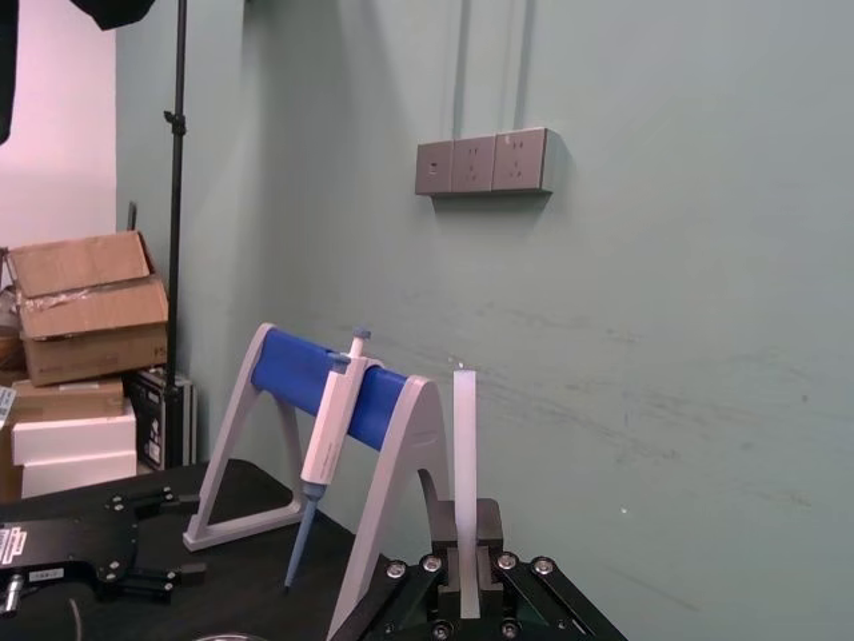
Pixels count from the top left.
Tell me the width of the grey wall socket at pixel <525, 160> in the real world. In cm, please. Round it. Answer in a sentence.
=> A gripper closing on the grey wall socket at pixel <525, 160> needs an opening of about 9 cm.
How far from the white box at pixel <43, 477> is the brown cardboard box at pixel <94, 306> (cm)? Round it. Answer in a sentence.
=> Between the brown cardboard box at pixel <94, 306> and the white box at pixel <43, 477>, the distance is 53 cm.
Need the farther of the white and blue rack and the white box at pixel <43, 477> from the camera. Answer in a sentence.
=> Seen from the camera, of the white and blue rack and the white box at pixel <43, 477> the further one is the white box.
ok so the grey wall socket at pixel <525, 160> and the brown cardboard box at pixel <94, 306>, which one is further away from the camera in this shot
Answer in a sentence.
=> Between the grey wall socket at pixel <525, 160> and the brown cardboard box at pixel <94, 306>, the one lying at greater depth is the brown cardboard box.
